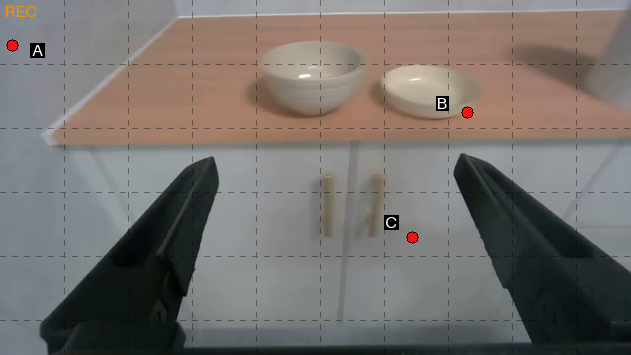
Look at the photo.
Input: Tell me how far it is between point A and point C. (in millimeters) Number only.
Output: 618
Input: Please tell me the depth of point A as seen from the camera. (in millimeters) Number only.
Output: 365
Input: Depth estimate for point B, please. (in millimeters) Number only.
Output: 474
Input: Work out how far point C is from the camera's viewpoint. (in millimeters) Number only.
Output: 569
